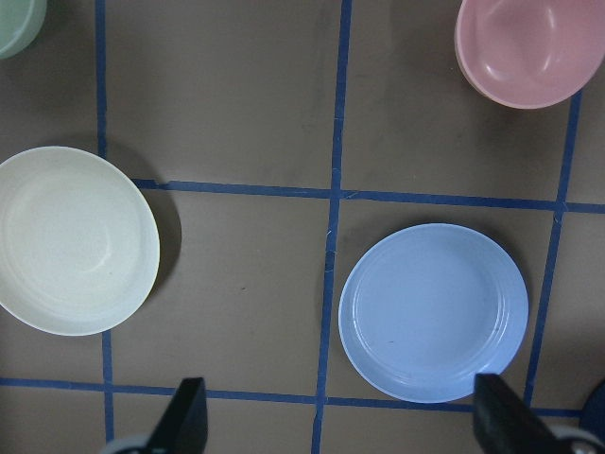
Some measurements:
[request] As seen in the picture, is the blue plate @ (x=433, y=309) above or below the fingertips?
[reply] above
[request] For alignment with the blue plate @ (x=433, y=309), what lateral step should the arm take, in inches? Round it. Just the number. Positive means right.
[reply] +5
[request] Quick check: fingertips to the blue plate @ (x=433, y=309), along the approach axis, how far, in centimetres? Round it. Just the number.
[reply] 32
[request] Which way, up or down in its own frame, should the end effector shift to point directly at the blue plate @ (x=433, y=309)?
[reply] down
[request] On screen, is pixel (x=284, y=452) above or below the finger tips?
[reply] below
